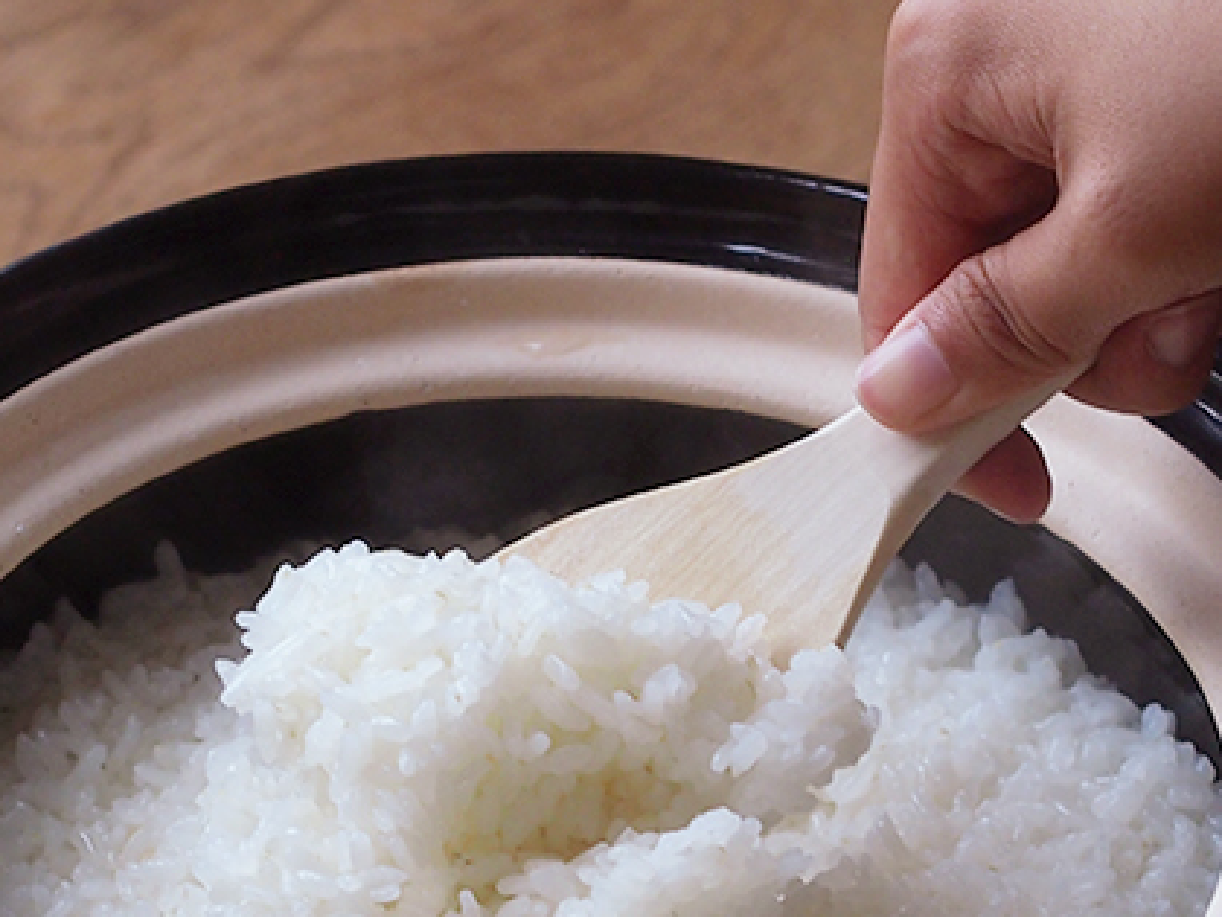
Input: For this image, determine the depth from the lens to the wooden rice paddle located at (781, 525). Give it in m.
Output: Around 0.589 meters
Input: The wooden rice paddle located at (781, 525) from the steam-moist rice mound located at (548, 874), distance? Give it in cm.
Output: Around 7.0 centimeters
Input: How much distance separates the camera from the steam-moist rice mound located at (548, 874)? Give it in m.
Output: Around 0.554 meters
